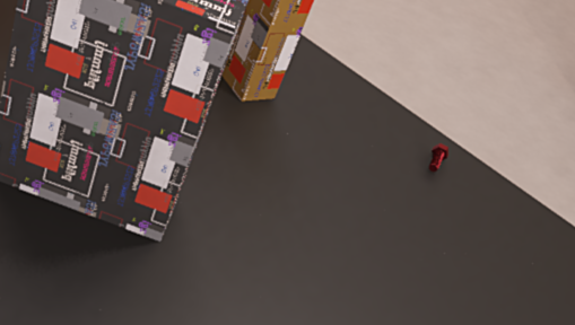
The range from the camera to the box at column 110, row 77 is 65.6cm.
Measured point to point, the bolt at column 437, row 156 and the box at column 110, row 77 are 42.1cm apart.
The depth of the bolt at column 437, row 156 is 96.1cm.
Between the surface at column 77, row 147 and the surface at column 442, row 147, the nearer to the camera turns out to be the surface at column 77, row 147.
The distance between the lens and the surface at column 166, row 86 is 65.4cm.
